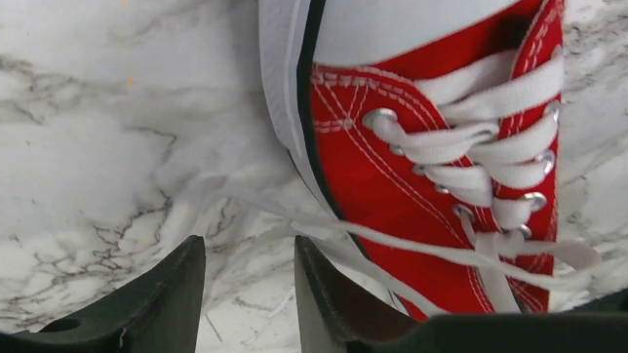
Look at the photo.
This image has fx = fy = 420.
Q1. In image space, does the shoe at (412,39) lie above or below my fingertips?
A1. above

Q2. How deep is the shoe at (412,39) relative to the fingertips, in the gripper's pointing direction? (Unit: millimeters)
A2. about 11 millimeters

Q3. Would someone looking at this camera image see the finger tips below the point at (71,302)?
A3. no

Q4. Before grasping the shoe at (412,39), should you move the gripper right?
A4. yes

